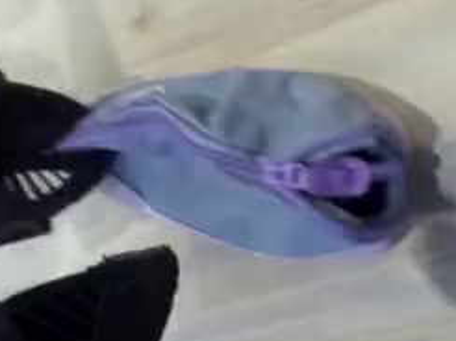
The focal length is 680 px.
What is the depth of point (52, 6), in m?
0.473
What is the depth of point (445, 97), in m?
0.363
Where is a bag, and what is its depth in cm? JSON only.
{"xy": [262, 156], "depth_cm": 32.9}
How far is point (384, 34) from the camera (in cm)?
37.3
